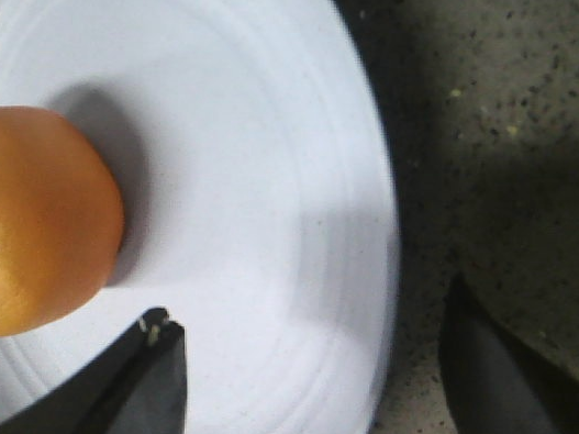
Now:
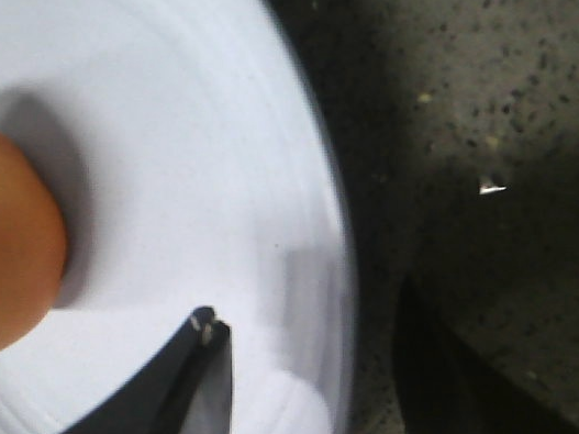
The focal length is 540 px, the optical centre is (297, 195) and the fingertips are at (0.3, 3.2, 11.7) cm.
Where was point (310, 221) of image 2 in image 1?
[352, 198]
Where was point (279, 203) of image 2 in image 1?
[324, 184]
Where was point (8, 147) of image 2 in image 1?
[75, 134]
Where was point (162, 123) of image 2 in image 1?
[220, 115]
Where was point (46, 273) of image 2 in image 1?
[103, 250]
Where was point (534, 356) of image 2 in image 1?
[544, 317]
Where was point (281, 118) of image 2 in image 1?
[330, 109]
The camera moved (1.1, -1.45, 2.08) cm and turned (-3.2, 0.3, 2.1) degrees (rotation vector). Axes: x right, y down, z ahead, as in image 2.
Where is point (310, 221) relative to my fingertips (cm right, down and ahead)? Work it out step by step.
Match in image 1: (352, 198)
Lens distortion: small
With the camera's turn undone = (352, 198) rotated by (3.2, -0.3, -2.1) degrees = (349, 166)
Parallax in y = 166 - 221 = -55 px
Pixels from centre = 166 - 195 = -29 px
Depth = (focal length × move down - pixels from centre × move ahead) / parallax = (540 × (-1.45) - (-29) × 2.08) / (-55) = (-783 - (-60.32)) / (-55) = -722.68 / (-55) = 13.1 cm
Right of the camera = (x - centre x) × depth / focal length = (310 - 297) × 13.1 / 540 = 0.3 cm
Down from the camera = (y - centre y) × depth / focal length = (221 - 195) × 13.1 / 540 = 0.6 cm
Offset = (right, down, depth) - fingertips = (0.3, 0.6, 13.1) - (0.3, 3.2, 11.7) = (0.0, -2.6, 1.4) cm
Is that point where the fingertips would close? no
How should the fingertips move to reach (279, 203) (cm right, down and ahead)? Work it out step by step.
Match in image 1: (324, 184)
Lens distortion: small
With the camera's turn undone = (324, 184) rotated by (3.2, -0.3, -2.1) degrees = (320, 153)
Parallax in y = 153 - 203 = -50 px
Pixels from centre = 153 - 195 = -42 px
Depth = (focal length × move down - pixels from centre × move ahead) / parallax = (540 × (-1.45) - (-42) × 2.08) / (-50) = (-783 - (-87.36)) / (-50) = -695.64 / (-50) = 13.9 cm
Right of the camera = (x - centre x) × depth / focal length = (279 - 297) × 13.9 / 540 = -0.5 cm
Down from the camera = (y - centre y) × depth / focal length = (203 - 195) × 13.9 / 540 = 0.2 cm
Offset = (right, down, depth) - fingertips = (-0.5, 0.2, 13.9) - (0.3, 3.2, 11.7) = (-0.8, -3.0, 2.2) cm
Is that point where the fingertips would close? no
